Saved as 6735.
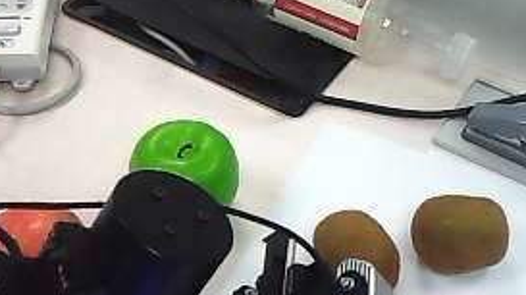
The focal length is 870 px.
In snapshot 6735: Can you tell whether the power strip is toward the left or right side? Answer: left
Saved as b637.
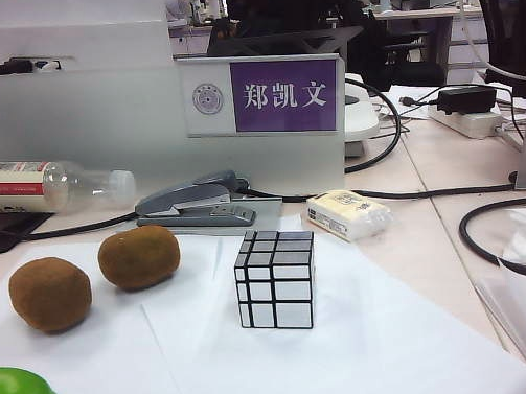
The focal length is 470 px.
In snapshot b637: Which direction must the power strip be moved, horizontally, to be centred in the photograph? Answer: left
